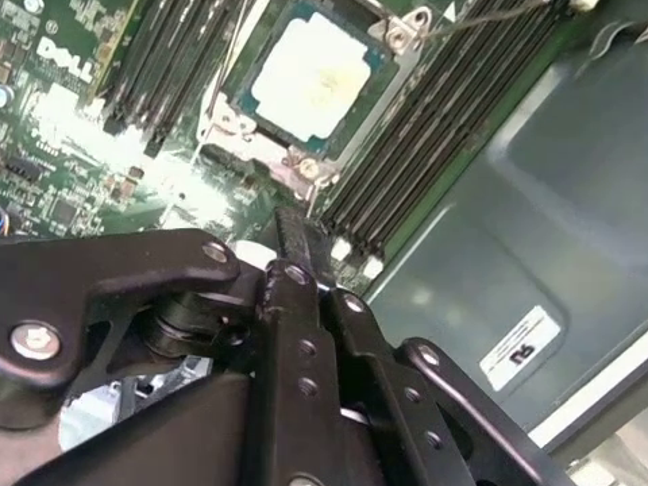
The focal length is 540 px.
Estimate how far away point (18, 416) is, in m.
0.07
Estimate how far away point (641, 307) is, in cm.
14.7
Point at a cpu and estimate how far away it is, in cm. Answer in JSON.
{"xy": [315, 72], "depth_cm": 24.0}
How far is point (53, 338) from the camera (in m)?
0.07
